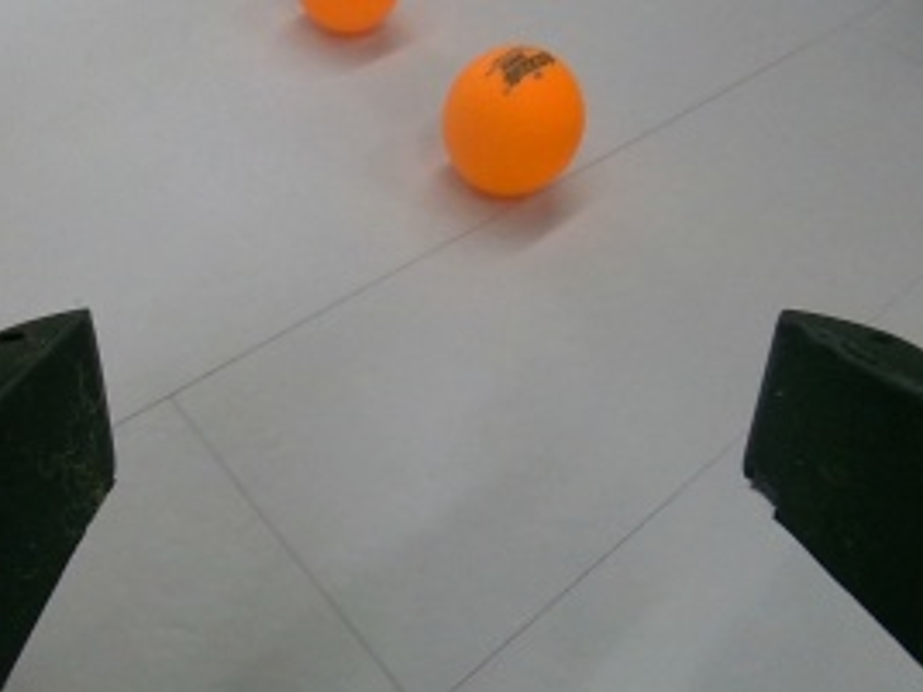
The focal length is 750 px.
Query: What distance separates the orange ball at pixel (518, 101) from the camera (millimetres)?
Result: 194 millimetres
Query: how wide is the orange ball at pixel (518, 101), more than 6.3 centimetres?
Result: no
